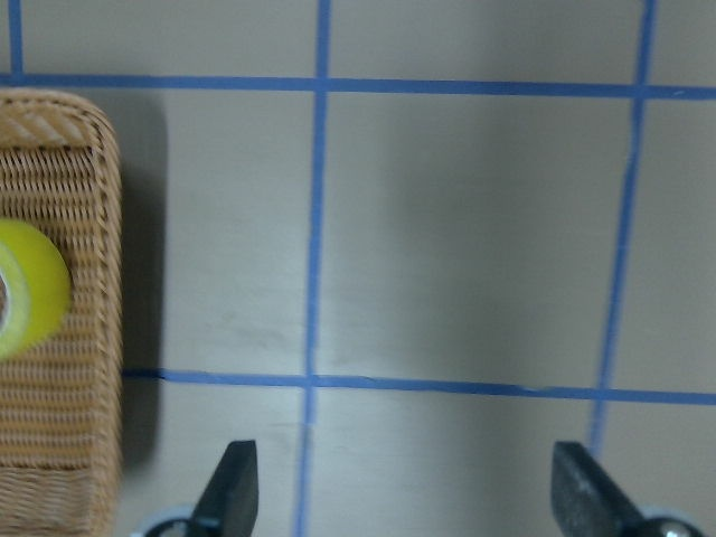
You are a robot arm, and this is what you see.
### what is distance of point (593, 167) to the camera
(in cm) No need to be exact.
about 42 centimetres

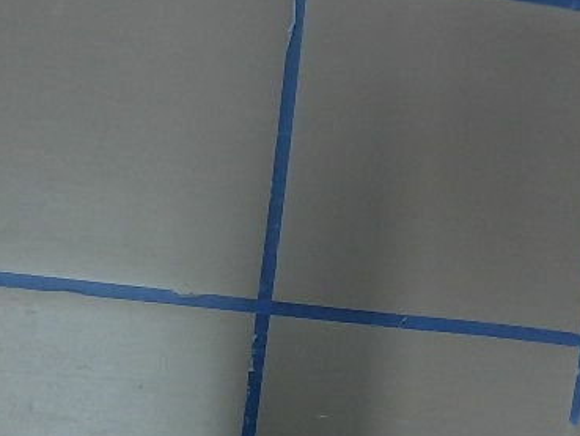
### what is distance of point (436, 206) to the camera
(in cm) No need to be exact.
about 52 centimetres

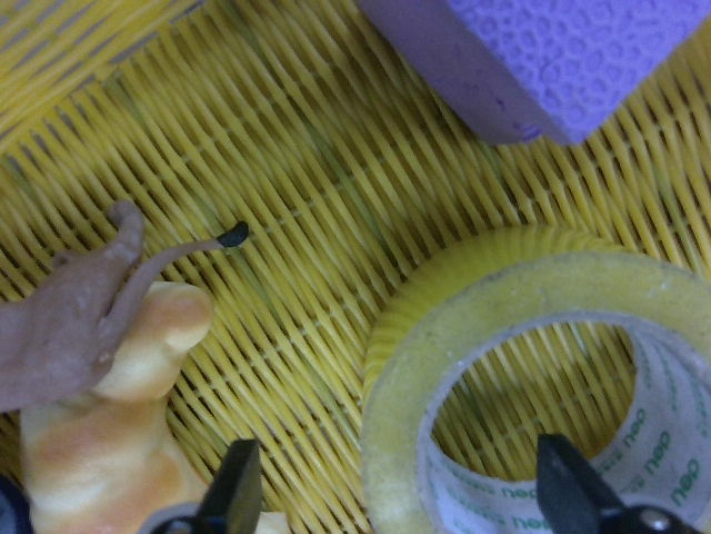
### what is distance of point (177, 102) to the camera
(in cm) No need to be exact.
about 16 centimetres

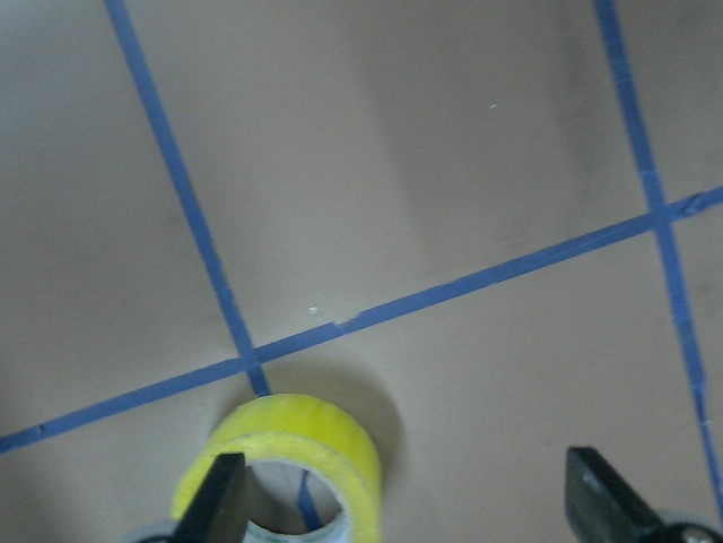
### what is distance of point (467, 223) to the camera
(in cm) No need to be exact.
about 29 centimetres

